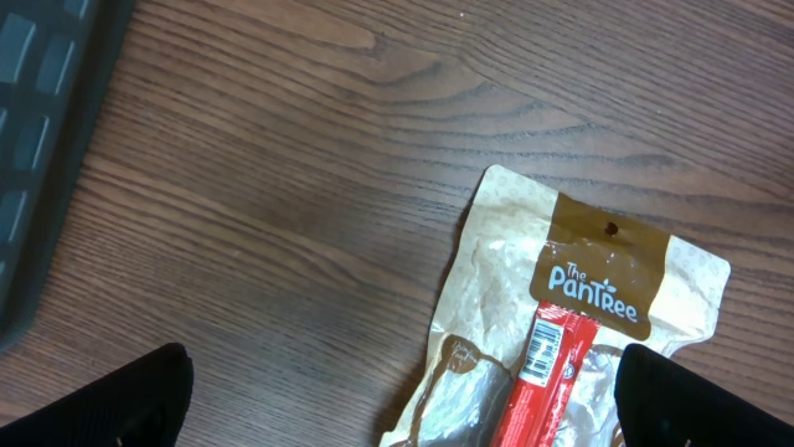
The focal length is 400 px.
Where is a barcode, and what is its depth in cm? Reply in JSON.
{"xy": [547, 333], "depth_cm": 21.0}
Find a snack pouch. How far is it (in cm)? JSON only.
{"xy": [550, 250], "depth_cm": 21.9}
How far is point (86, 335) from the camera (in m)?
0.239
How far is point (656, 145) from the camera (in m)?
0.234
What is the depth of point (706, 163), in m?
0.235
